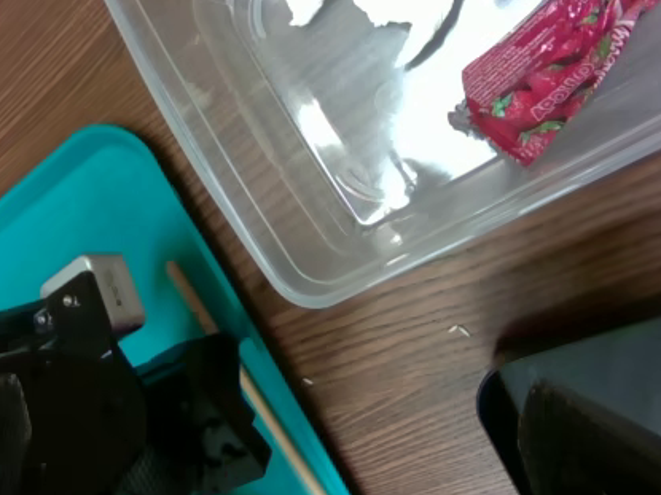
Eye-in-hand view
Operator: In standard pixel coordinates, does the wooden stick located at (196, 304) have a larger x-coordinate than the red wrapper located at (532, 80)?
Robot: no
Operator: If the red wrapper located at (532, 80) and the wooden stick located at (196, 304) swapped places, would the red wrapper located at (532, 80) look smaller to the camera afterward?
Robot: yes
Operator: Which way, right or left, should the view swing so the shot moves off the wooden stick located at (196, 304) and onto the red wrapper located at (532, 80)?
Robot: right
